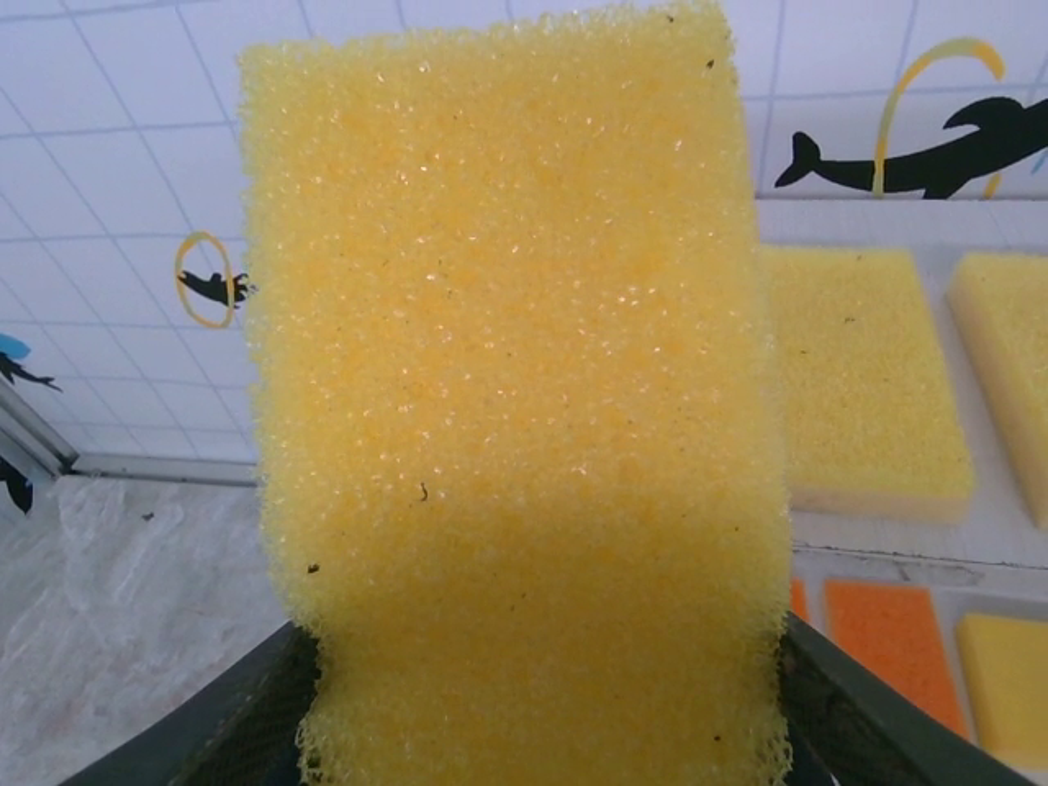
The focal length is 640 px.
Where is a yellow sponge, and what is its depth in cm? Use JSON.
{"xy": [875, 438], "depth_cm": 19.6}
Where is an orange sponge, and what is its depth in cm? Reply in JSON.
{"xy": [881, 623], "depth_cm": 43.1}
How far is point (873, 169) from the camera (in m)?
0.382
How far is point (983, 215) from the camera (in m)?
0.296
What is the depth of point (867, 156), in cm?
37.7
